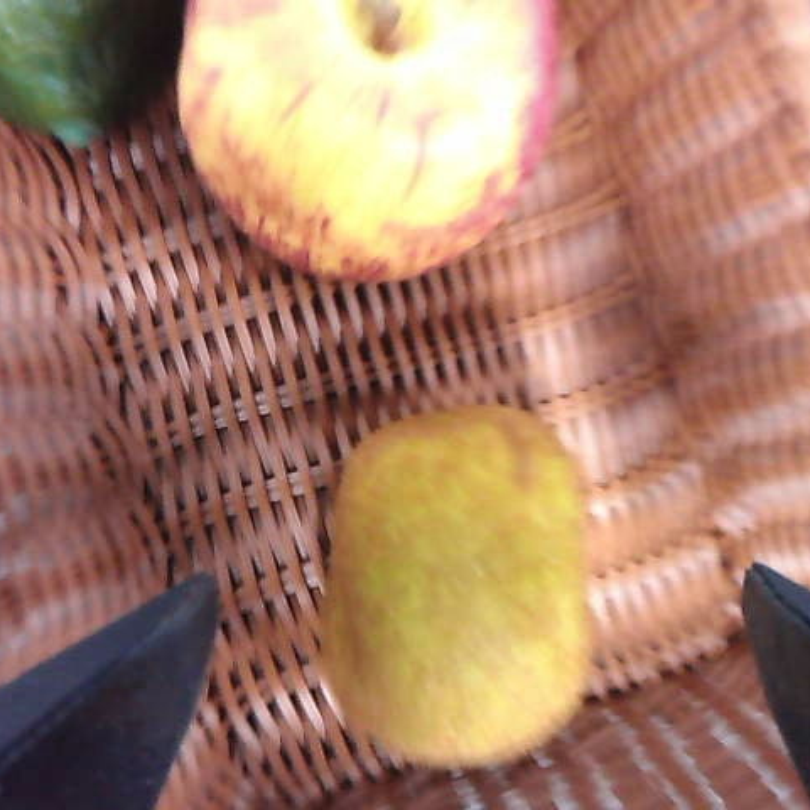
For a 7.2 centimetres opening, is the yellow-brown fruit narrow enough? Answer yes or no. Yes.
